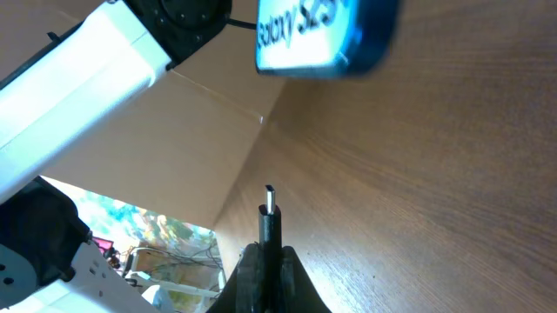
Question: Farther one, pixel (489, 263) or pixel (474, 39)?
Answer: Of pixel (489, 263) and pixel (474, 39), the one with the larger depth is pixel (474, 39).

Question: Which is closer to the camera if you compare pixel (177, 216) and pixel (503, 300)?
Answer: In the comparison between pixel (177, 216) and pixel (503, 300), the closer to the camera is pixel (503, 300).

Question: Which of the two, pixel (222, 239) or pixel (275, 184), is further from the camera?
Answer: Ranking pixel (222, 239) and pixel (275, 184) by depth, the farther comes out as pixel (222, 239).

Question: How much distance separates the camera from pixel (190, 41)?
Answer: Pixel (190, 41) appears at a camera distance of 0.20 m.

